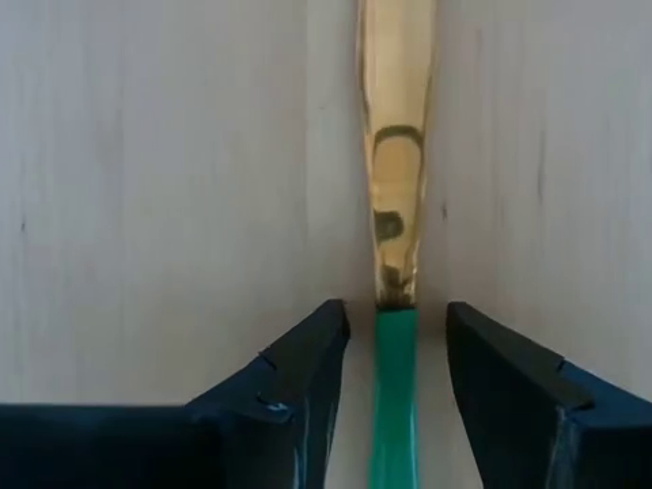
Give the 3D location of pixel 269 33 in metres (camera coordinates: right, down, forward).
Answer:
(-0.013, -0.048, 0.101)

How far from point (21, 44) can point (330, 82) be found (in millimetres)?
73

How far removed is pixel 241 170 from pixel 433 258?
0.048 metres

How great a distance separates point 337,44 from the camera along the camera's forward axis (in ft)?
0.328

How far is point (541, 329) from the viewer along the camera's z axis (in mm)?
98

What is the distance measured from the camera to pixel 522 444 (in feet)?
0.214

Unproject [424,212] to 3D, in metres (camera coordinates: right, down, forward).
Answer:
(0.022, -0.007, 0.097)

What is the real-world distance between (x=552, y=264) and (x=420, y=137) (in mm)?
41

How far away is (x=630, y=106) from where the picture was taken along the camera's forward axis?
9.7 centimetres

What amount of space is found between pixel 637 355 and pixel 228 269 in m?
0.095

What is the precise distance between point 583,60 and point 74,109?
0.384ft

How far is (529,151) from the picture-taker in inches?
3.85

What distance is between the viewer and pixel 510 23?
0.321 feet

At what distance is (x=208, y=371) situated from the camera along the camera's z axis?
0.102 m

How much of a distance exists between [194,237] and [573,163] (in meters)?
0.088

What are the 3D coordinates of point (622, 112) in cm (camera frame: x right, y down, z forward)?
(6.7, -3.0, 9.7)

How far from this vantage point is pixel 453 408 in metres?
0.099

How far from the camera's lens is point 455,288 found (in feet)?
0.325
